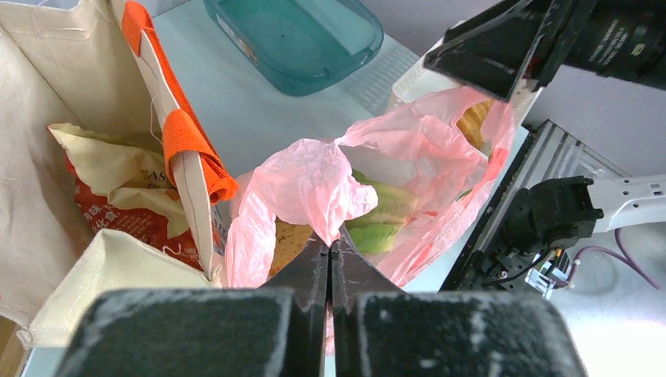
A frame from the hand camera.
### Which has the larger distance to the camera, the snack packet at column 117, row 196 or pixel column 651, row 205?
pixel column 651, row 205

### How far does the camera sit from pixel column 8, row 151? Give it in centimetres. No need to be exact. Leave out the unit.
30

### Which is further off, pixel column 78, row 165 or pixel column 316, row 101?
pixel column 316, row 101

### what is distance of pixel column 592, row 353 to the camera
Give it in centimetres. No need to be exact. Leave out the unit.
50

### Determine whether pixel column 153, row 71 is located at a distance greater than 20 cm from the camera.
Yes.

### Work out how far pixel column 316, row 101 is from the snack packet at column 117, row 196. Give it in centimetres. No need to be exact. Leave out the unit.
38

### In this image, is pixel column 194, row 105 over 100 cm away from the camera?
No.

